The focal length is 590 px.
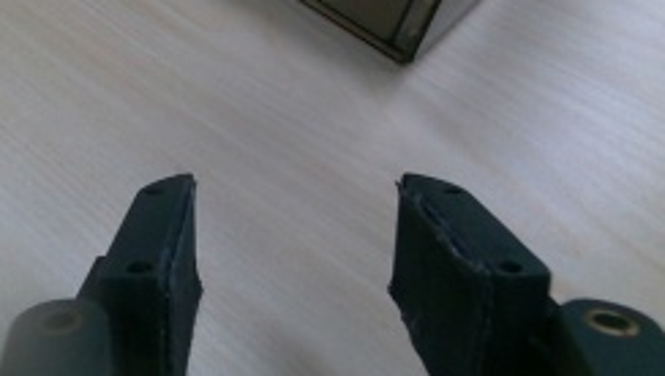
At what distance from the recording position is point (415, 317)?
0.313 feet

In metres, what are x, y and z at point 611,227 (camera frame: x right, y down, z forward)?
(0.079, 0.011, 0.184)

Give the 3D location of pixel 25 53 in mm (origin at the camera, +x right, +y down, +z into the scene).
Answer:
(-91, -40, 165)

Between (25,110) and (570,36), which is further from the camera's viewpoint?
(570,36)

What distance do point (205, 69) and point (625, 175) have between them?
0.439 ft

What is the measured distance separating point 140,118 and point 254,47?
0.047 meters

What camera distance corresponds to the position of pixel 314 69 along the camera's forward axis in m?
0.190

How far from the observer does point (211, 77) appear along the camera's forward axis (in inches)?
6.98

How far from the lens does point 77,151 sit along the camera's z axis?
0.150 metres

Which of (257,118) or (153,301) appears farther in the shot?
(257,118)

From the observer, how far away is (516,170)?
0.187 metres

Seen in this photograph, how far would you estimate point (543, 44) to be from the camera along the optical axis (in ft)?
0.743

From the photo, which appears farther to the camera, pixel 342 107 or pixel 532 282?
pixel 342 107

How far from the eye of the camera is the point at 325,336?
5.51 inches

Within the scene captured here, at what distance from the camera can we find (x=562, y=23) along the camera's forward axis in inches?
9.35

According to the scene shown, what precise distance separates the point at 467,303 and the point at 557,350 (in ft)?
0.037

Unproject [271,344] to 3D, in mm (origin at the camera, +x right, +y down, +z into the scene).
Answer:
(-14, 36, 135)

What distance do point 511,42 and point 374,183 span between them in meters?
0.089

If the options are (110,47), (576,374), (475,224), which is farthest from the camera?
(110,47)

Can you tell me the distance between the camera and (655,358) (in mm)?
67

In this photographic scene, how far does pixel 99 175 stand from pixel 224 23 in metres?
0.072

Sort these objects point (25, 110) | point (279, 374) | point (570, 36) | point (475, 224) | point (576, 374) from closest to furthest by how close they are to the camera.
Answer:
point (576, 374)
point (475, 224)
point (279, 374)
point (25, 110)
point (570, 36)

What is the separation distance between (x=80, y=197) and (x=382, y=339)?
0.270 feet
